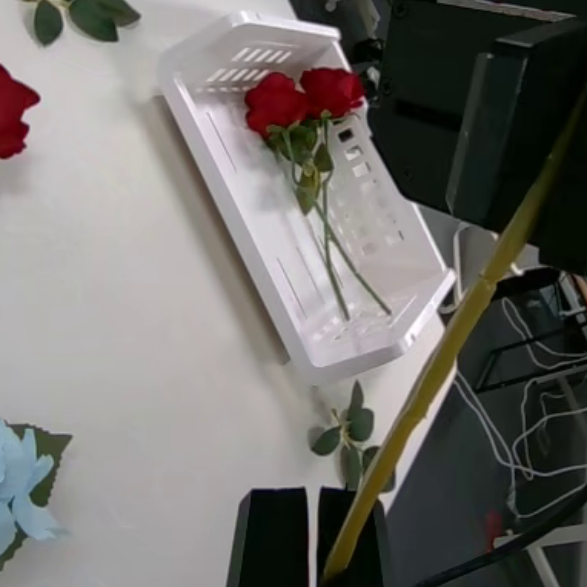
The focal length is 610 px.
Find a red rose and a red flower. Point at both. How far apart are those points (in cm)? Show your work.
Red rose: at (275, 99), depth ≈ 69.6 cm
Red flower: at (334, 91), depth ≈ 71.1 cm
Gap across the image ≈ 6.9 cm
Depth gap = 71.1 - 69.6 = 1.5 cm
Distance = sqrt(gap across the image^2 + depth gap^2) = sqrt(6.9^2 + 1.5^2) = 7.1 cm
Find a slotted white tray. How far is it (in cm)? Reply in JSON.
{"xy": [206, 85], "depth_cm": 66.4}
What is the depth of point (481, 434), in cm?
282.7
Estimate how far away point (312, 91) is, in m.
0.718
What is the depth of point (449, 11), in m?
0.135
